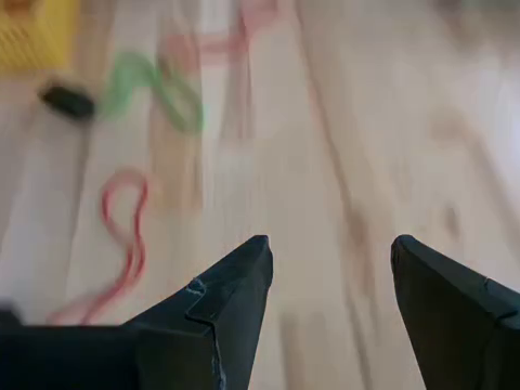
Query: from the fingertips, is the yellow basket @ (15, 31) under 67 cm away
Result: Yes
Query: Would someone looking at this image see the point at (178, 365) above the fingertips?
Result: No
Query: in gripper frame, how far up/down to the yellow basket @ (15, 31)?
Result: Up: 7.7 cm
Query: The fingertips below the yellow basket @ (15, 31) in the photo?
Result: Yes
